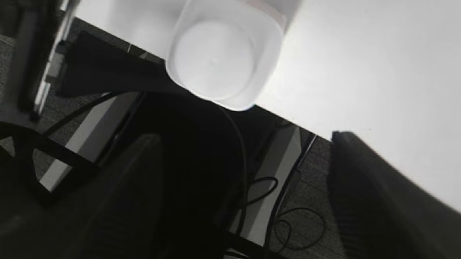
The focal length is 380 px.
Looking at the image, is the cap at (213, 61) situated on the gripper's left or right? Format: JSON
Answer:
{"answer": "left"}
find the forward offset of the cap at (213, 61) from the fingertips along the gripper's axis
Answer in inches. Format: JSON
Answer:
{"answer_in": 2.9}
